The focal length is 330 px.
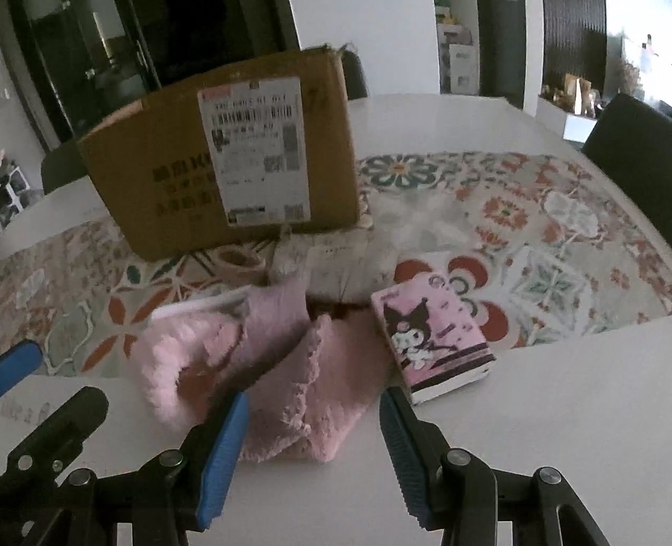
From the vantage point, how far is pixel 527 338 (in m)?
0.194

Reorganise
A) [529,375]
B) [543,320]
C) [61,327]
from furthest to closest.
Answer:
[61,327] → [543,320] → [529,375]

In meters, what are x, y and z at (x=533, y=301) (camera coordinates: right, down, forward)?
(0.151, 0.018, 0.215)

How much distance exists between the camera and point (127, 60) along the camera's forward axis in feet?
3.723

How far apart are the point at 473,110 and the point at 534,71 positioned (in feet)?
7.404

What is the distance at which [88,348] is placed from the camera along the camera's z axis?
0.234m

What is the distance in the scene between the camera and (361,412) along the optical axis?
0.176 meters

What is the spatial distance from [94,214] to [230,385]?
49.1cm

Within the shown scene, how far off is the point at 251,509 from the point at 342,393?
0.281ft

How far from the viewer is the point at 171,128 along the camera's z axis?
210 mm

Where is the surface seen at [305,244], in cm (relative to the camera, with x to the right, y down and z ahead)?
(-2.5, -2.4, 27.1)

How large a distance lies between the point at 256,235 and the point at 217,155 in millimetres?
86

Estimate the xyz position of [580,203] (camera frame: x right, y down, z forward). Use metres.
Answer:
(0.287, -0.090, 0.298)

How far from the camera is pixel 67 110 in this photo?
1233mm

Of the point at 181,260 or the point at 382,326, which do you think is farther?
the point at 181,260

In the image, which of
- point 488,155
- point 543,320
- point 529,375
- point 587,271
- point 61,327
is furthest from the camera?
point 488,155

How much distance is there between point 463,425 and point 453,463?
0.358 ft

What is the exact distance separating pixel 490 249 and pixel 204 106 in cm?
25.3

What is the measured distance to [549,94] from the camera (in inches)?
68.47

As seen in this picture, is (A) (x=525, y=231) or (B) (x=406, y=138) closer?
(A) (x=525, y=231)

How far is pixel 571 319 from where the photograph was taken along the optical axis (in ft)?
0.651

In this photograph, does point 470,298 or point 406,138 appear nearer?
point 470,298

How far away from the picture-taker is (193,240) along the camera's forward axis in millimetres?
291
